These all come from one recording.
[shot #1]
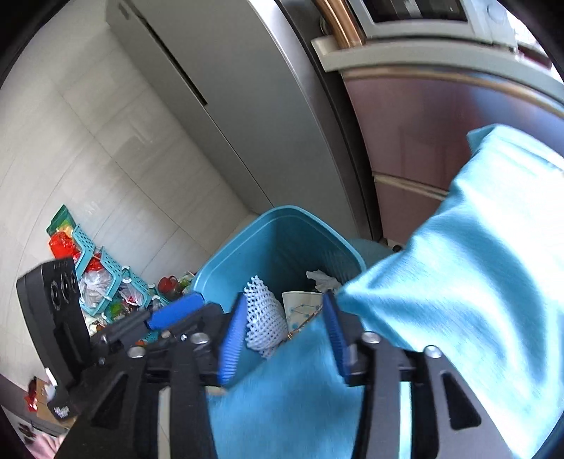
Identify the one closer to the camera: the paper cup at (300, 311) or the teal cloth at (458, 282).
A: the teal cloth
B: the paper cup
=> A
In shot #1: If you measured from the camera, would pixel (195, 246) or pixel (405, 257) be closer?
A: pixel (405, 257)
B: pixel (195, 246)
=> A
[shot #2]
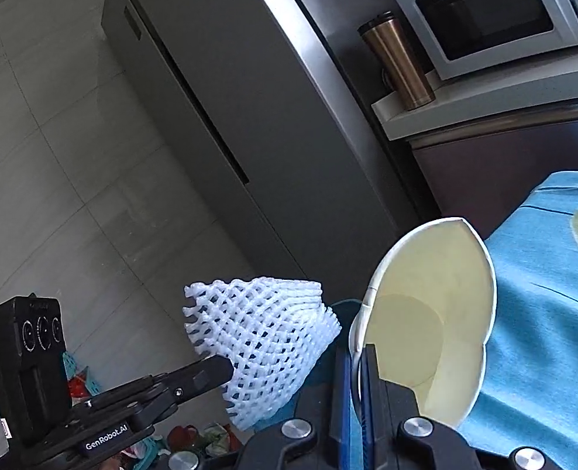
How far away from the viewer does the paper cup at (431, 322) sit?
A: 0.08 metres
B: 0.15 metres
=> B
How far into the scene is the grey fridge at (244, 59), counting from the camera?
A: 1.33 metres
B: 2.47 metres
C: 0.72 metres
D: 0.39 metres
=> C
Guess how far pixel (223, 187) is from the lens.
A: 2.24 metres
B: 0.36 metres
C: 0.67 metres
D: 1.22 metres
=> D
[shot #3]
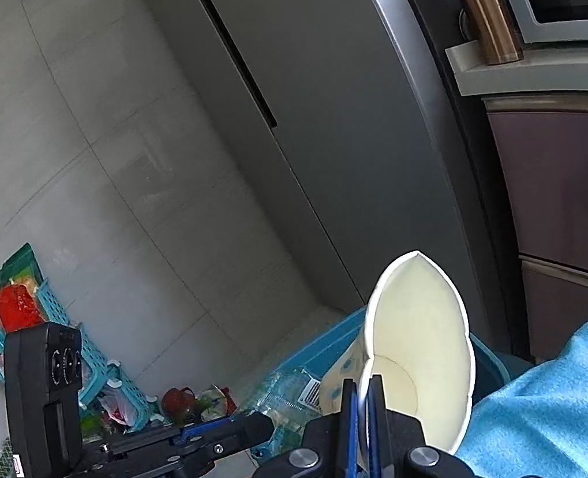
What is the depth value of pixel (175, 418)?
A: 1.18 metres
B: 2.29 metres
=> A
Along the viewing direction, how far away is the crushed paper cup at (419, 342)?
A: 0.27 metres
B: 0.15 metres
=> B
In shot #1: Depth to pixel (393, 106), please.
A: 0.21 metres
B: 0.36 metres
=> B
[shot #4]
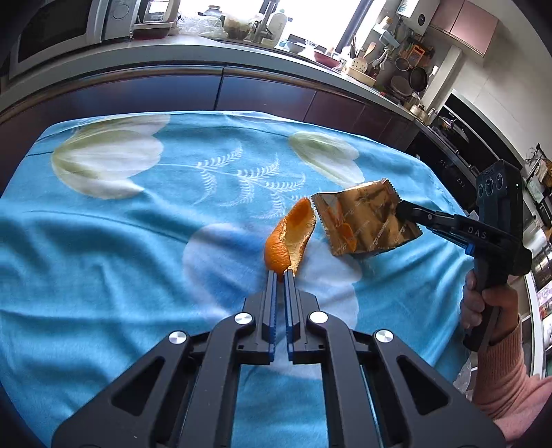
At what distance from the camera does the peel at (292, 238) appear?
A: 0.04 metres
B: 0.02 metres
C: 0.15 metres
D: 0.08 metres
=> C
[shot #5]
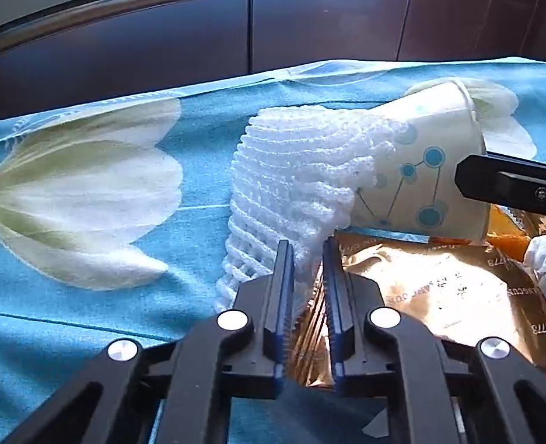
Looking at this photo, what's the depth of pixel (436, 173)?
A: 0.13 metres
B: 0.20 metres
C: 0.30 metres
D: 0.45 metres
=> A
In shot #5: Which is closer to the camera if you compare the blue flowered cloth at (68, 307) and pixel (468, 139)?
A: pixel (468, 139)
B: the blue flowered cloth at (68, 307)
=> A
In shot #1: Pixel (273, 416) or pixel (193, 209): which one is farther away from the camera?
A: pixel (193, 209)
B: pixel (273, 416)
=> A
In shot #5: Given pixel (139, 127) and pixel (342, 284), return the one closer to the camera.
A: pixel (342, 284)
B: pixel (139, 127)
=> A
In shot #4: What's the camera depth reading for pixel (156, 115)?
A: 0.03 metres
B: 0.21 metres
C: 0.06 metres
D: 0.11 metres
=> B
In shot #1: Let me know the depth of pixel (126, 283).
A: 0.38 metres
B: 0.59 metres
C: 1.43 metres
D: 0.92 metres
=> D
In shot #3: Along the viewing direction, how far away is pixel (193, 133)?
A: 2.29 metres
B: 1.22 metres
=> B
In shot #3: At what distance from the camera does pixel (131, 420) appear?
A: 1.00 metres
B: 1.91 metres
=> A
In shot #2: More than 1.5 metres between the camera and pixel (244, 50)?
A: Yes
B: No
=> B
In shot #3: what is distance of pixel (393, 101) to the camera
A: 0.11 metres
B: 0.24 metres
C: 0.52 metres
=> C
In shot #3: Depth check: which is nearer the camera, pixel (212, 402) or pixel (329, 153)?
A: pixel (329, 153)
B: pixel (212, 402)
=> A
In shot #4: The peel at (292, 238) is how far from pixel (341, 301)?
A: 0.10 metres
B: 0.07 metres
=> B
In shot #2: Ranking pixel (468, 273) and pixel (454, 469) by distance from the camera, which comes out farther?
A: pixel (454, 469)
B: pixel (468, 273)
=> B
